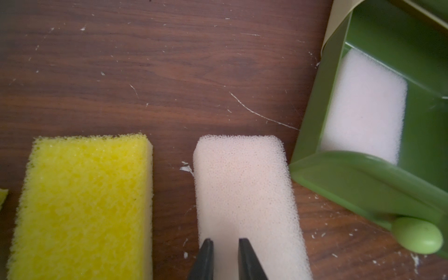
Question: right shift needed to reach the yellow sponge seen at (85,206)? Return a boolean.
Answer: False

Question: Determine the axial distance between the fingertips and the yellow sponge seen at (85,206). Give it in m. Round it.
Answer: Looks like 0.01 m.

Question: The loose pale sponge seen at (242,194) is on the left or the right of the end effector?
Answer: Right, judging by the image.

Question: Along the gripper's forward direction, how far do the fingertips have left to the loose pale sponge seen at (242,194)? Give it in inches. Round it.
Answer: Around 1 in forward.

